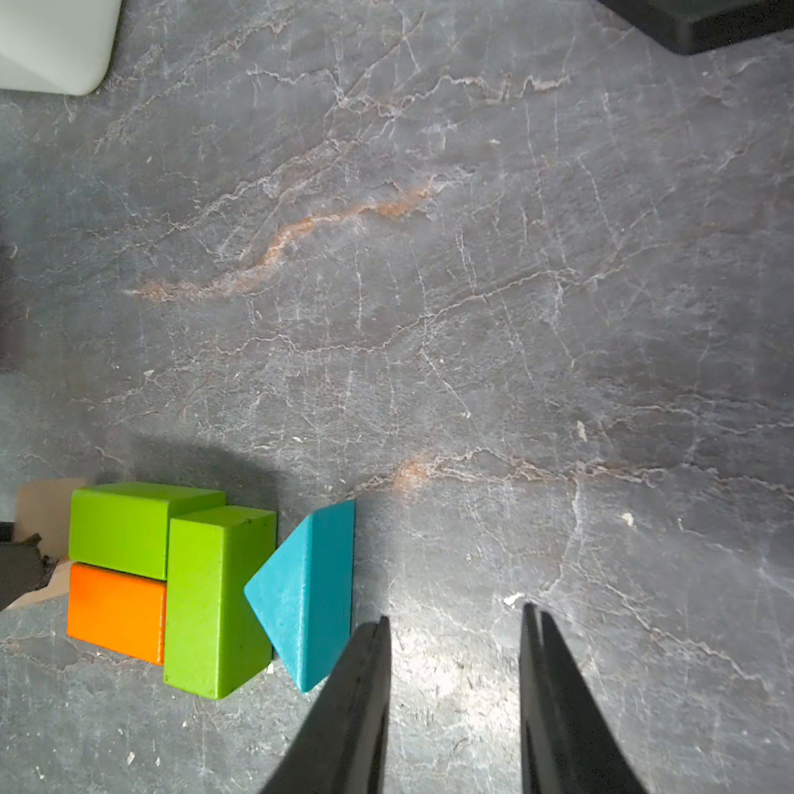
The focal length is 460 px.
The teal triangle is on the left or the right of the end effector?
Left.
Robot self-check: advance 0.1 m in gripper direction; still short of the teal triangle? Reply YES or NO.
NO.
